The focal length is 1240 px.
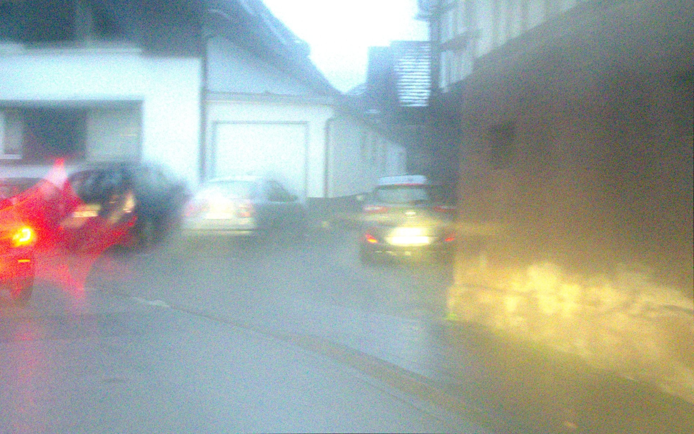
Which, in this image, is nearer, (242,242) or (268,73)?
(242,242)

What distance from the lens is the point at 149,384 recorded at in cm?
978

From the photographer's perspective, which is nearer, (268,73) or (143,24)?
(143,24)

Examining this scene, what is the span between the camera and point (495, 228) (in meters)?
12.4

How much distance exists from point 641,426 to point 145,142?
2232 cm

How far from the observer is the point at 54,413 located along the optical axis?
8594mm

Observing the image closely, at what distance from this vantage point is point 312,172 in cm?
2856

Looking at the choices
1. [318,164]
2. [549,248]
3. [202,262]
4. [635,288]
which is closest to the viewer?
[635,288]

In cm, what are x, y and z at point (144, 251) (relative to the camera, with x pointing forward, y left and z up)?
(2430, 392, -75)

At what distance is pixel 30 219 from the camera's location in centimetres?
1490

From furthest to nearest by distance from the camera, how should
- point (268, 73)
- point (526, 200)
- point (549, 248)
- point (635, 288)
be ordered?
point (268, 73), point (526, 200), point (549, 248), point (635, 288)

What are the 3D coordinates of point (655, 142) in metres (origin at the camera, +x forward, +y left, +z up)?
(8.60, -2.16, 0.48)

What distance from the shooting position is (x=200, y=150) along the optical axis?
28.9 m

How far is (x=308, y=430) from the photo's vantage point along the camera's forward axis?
7964 mm

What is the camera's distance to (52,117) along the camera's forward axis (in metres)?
29.6

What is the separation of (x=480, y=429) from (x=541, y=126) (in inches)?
157

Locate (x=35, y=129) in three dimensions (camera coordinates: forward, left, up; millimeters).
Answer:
(30123, 7520, 1999)

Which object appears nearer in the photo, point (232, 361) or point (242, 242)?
point (232, 361)

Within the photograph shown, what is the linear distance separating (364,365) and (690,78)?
3744 millimetres

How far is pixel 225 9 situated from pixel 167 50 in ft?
5.65

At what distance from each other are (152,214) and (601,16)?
632 inches

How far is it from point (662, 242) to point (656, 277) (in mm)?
264

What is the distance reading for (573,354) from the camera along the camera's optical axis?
33.0 feet
